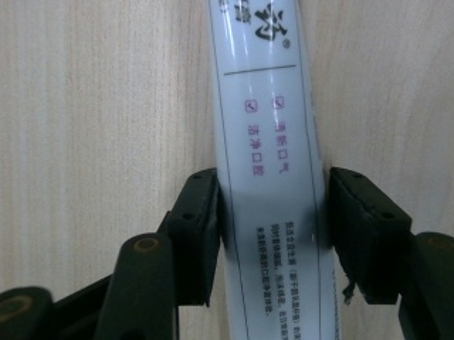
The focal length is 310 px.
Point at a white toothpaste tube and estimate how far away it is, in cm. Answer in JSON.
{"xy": [281, 305], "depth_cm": 9.7}
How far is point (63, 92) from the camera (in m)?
0.101
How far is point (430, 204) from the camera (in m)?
0.110
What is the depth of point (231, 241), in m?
0.086
